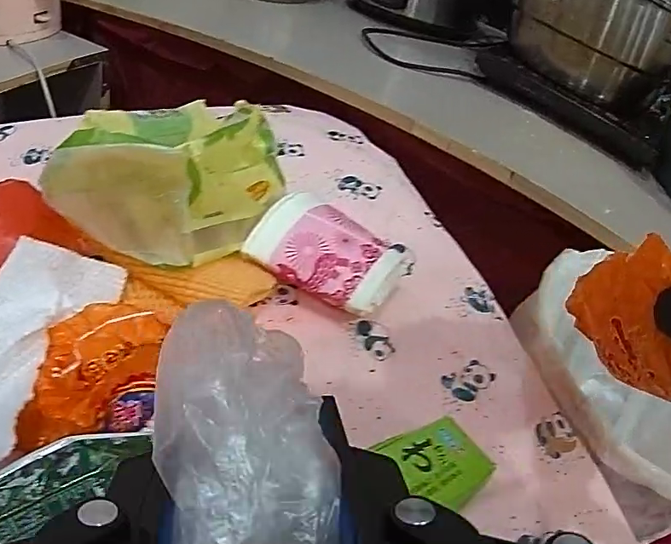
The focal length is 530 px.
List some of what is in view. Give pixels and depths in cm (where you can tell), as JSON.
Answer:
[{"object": "green-yellow bag", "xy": [167, 184], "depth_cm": 25.9}, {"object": "bin", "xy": [655, 455], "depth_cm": 27.4}, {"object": "pink cup", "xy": [322, 260], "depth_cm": 31.8}, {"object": "green carton", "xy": [22, 490]}, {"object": "crumpled clear plastic bag", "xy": [244, 490]}, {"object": "green packet", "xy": [440, 460], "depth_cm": 24.0}]

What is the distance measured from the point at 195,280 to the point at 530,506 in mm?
228

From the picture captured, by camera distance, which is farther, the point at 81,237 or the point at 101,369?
the point at 81,237

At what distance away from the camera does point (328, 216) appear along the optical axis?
0.341 metres

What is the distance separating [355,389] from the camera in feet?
0.963

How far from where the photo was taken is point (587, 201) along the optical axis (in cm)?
48.8

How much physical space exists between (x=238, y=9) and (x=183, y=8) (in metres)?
0.084

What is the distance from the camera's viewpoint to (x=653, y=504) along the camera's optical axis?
0.278 meters

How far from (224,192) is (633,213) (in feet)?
1.454

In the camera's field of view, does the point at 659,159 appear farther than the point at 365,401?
Yes

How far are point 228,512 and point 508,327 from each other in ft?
1.033

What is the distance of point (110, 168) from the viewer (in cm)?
24.6

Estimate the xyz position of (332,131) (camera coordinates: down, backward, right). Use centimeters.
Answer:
(-14.0, -51.3, -0.1)

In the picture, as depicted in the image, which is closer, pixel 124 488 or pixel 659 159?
pixel 124 488

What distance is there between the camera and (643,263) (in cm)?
19.8

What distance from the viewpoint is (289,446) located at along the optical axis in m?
0.093

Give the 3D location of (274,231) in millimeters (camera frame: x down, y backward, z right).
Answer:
(-25, -324, -37)

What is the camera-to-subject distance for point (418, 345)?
0.331 meters
